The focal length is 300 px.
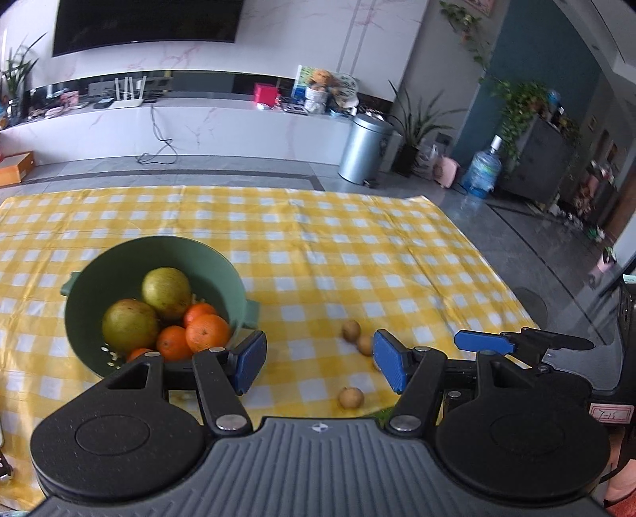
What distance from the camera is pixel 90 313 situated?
0.826 feet

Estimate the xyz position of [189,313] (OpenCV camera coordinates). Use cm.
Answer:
(-14.3, 5.2, 30.3)

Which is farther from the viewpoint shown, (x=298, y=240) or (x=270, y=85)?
(x=270, y=85)

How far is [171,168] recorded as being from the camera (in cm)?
139.8

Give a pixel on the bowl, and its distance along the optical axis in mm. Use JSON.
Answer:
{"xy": [235, 286], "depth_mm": 311}

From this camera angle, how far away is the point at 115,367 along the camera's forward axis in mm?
259

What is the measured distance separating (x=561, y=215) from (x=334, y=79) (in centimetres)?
356.4

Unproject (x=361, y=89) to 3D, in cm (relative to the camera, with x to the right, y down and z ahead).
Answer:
(29.3, -123.0, 179.3)

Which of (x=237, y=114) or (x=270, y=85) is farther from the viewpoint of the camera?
(x=270, y=85)

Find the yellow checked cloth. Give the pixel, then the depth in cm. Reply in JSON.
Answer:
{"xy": [357, 247], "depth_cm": 54.3}

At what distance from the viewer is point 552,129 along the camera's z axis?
2.038m

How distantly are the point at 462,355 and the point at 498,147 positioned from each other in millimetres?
2440

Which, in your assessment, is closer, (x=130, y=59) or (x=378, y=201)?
(x=378, y=201)

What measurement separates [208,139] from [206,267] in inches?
58.29

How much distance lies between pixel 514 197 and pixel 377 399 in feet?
11.007

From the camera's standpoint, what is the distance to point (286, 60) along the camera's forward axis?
1.527m

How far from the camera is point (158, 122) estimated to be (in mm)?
1343

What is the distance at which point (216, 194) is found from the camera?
561 mm

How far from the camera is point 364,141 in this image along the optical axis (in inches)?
62.29
